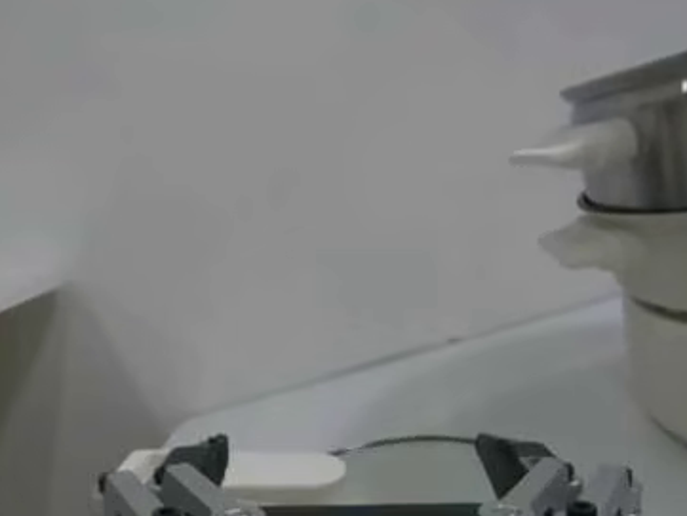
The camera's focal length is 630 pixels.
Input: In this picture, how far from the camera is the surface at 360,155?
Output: approximately 65.6 centimetres
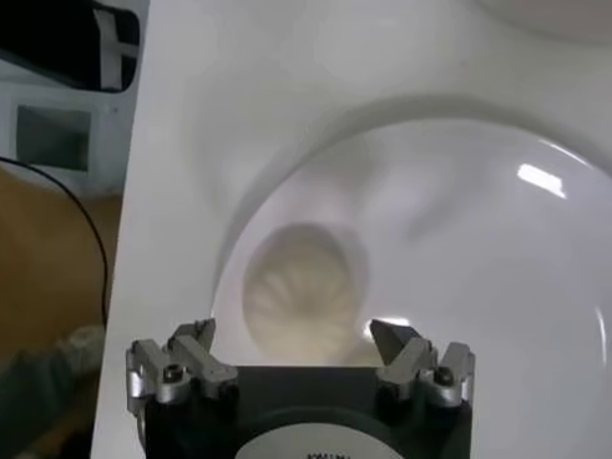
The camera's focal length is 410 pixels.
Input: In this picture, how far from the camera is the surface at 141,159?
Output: approximately 30.9 centimetres
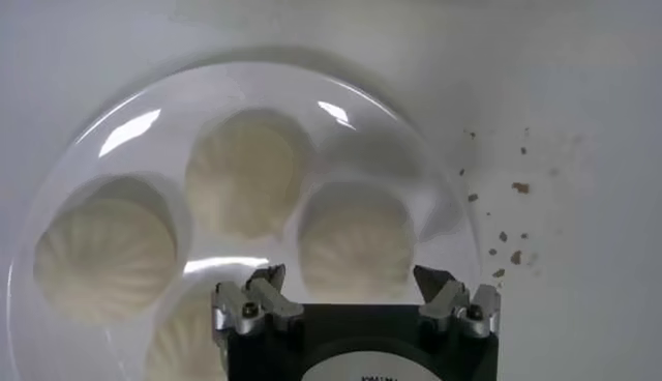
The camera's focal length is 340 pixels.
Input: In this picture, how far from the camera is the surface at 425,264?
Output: approximately 25.5 centimetres
